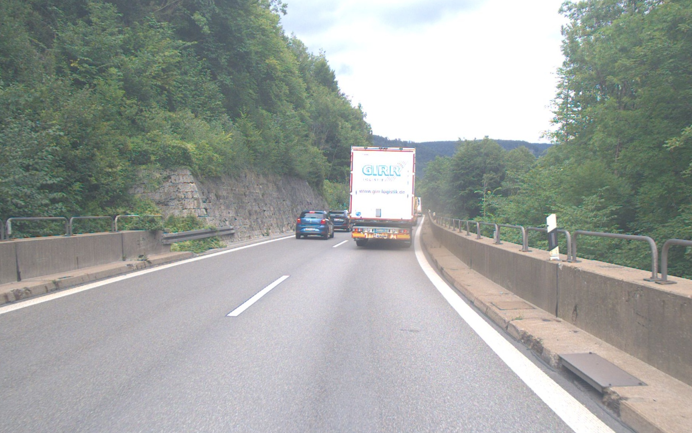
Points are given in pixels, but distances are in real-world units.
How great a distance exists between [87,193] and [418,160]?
39.5 feet

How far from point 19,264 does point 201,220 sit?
14353 millimetres

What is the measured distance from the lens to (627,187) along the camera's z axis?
35405 millimetres

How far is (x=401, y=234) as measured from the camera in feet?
82.2

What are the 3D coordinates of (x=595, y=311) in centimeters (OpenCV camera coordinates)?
(287, 104, 742)

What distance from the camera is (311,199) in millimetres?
54961

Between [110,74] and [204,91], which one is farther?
[204,91]

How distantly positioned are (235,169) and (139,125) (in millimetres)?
6116

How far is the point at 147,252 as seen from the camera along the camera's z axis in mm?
18410

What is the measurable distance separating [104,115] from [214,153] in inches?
207

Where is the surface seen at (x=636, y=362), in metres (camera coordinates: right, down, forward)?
(2.74, 1.31, 6.09)

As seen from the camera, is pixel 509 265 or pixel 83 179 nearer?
pixel 509 265

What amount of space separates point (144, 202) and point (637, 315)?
21347mm

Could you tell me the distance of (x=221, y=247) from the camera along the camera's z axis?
83.7ft

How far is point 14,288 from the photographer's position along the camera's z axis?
11150 millimetres

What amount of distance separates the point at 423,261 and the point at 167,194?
433 inches

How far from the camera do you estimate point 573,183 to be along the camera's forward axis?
3388 cm

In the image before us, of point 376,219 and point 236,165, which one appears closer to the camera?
point 376,219

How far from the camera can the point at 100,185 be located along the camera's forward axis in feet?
74.5

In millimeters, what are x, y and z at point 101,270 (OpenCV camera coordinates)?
(-5486, 1142, 14620)

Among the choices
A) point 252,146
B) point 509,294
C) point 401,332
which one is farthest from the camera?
point 252,146

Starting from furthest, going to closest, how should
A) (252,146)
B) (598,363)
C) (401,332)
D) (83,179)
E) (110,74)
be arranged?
(252,146) → (110,74) → (83,179) → (401,332) → (598,363)

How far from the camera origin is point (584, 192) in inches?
1295
